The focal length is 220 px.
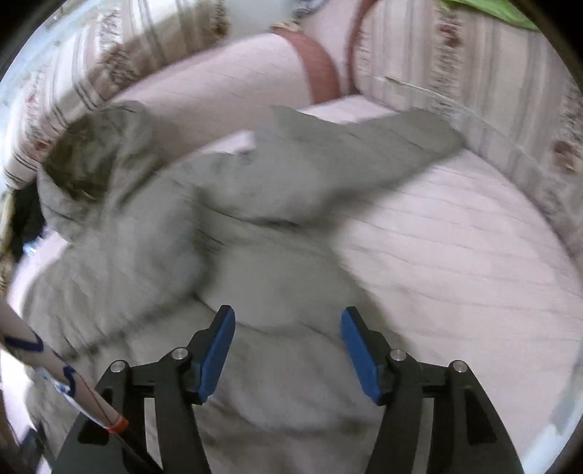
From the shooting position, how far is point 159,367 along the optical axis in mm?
65

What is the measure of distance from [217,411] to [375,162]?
0.838 ft

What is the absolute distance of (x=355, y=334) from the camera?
0.302 feet

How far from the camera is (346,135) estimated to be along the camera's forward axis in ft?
0.717

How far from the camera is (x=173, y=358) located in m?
0.070

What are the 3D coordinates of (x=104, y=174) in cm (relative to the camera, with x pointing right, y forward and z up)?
(-36.3, 31.0, 15.2)

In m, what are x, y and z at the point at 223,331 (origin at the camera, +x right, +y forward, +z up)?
(-0.029, 0.094, -0.037)

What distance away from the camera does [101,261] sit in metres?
0.210

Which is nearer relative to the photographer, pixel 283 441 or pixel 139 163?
pixel 283 441

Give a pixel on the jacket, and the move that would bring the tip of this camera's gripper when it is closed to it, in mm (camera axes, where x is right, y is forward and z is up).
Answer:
[218, 204], offset (-69, 81, 83)

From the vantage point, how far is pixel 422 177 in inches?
9.22

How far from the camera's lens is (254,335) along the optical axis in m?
0.125

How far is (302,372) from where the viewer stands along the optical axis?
10.7 cm

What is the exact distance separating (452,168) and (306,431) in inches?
13.38

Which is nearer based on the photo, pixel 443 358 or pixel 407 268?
pixel 443 358

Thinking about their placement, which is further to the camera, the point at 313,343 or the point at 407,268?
the point at 407,268

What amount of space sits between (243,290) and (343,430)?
10.6 cm

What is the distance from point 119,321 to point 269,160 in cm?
20.1
